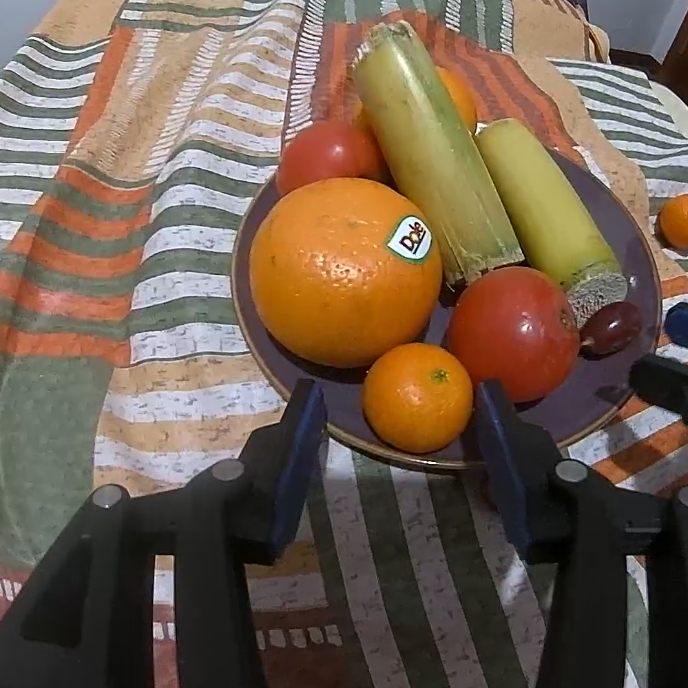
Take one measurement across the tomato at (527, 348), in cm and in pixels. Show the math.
Actual span ≈ 4.4 cm
Opposite edges: (474, 282), (557, 385)
Span in pixels = √((557 − 474)² + (385 − 282)²) = 132 px
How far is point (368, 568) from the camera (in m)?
0.116
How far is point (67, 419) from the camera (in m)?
0.122
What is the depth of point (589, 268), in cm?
15.3
